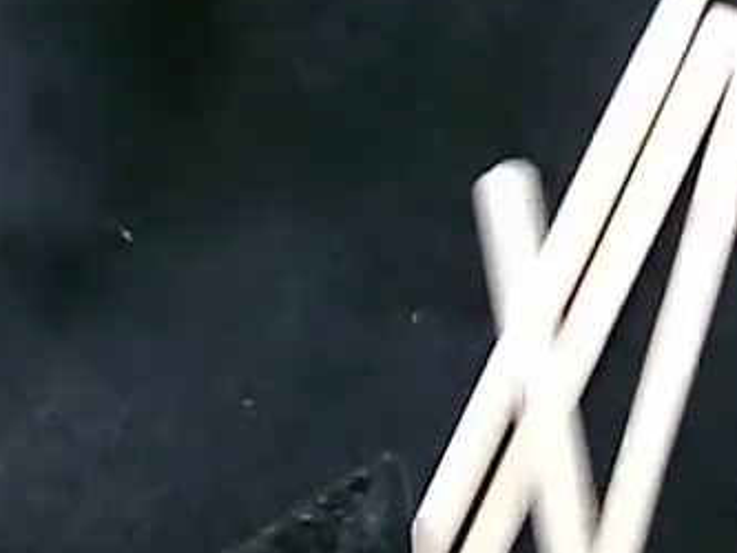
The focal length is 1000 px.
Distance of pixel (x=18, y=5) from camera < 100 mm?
no
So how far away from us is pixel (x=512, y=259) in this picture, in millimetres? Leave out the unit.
127
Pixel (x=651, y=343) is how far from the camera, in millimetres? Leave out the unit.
122
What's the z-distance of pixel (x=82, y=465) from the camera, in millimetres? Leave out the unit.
143
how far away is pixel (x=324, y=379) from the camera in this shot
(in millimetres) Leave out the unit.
134
